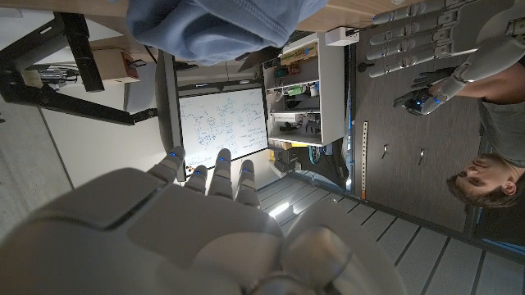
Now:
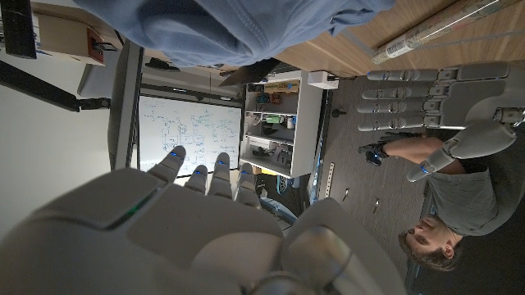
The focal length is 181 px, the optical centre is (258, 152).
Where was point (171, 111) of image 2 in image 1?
[199, 107]
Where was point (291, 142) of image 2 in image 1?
[317, 110]
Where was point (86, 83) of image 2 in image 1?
[128, 100]
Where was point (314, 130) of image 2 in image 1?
[341, 91]
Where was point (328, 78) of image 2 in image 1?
[347, 33]
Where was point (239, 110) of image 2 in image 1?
[259, 90]
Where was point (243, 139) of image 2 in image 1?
[268, 118]
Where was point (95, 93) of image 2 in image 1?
[138, 106]
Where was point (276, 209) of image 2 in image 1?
[312, 179]
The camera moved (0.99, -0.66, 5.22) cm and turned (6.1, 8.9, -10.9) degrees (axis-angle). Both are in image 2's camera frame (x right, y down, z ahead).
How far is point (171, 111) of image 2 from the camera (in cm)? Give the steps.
In image 1: (199, 107)
Lens distortion: small
Corrected for the turn = (199, 107) rotated by (-6.1, -8.9, 10.9) degrees = (176, 111)
Parallax in x = 176 - 171 = 5 px, too small to triangulate
Depth: about 177.3 cm
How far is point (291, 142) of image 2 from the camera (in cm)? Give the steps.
In image 1: (317, 110)
Lens distortion: small
Corrected for the turn = (317, 110) rotated by (-6.1, -8.9, 10.9) degrees = (291, 140)
Parallax in y = 140 - 142 = -2 px, too small to triangulate
Depth: about 196.9 cm
